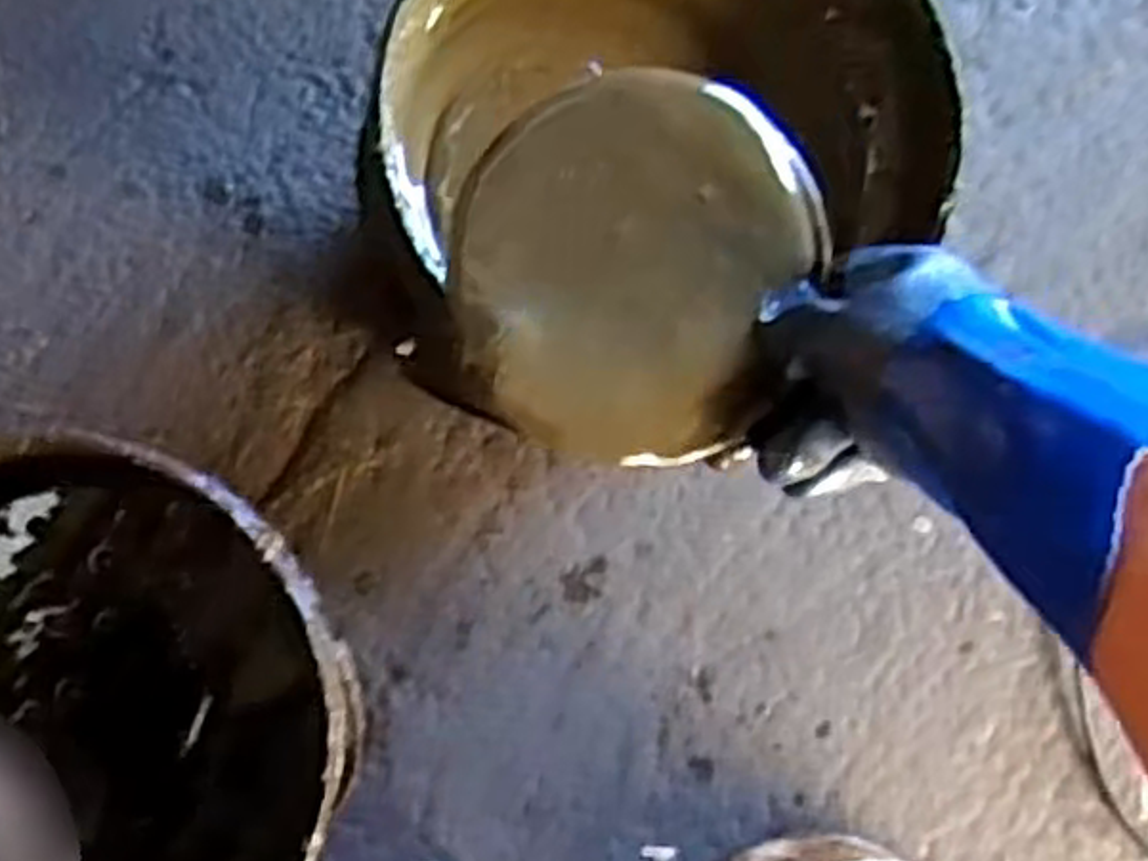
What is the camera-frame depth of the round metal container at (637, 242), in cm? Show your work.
Edges: (637, 68), (637, 466)
Actual size parallel to the image plane ~ 16.3 cm
Size in pixels = 466 - 68 = 398 px
Focal length ~ 1280 px
Distance = focal length * actual size / size in pixels = 1280 * 16.3 / 398 = 52.4 cm
